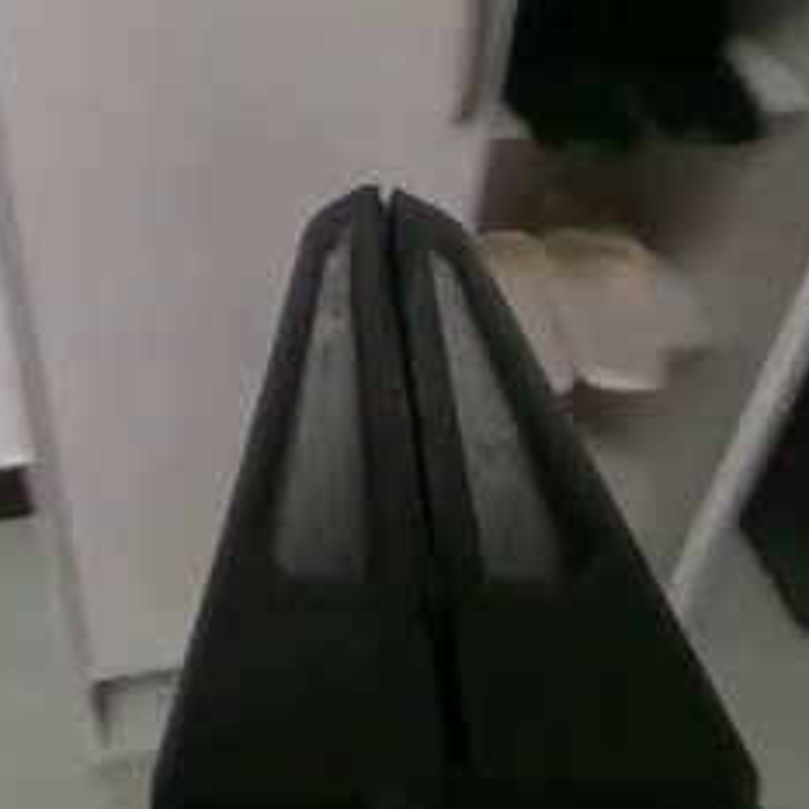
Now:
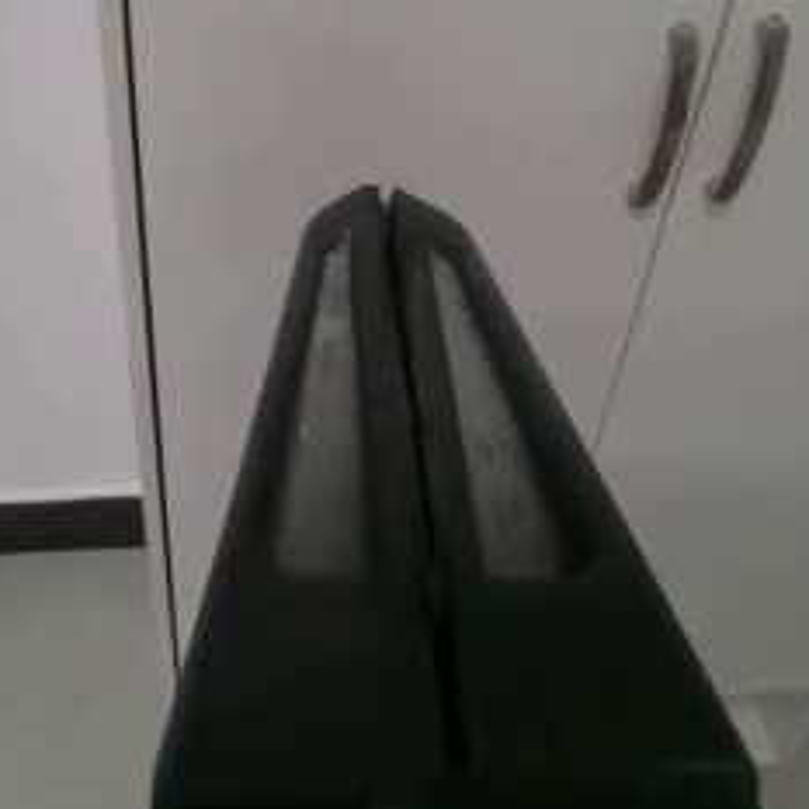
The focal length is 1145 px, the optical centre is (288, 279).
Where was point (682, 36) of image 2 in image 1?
out of view
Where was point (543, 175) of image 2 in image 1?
[367, 100]
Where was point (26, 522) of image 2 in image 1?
out of view
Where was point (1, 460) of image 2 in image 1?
out of view
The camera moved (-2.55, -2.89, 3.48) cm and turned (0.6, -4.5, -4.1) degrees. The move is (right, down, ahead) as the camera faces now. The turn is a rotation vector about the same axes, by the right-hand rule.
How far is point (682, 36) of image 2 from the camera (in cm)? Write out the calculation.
Match in image 1: out of view, so can't triangulate
Depth by eye ~ 44.5 cm
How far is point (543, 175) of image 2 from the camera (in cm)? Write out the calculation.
Match in image 1: (367, 100)
Lens distortion: small
Without the rotation = (367, 100) rotated by (-0.6, 4.5, 4.1) degrees = (470, 120)
Shift in x = 470 - 543 = -73 px
Pixels from centre = 470 - 288 = 182 px
Depth = (focal length * move right - pixels from centre * move ahead) / shift = (1145 * (-2.55) - 182 * 3.48) / (-73) = (-2919.75 - 633.36) / (-73) = -3553.11 / (-73) = 48.7 cm
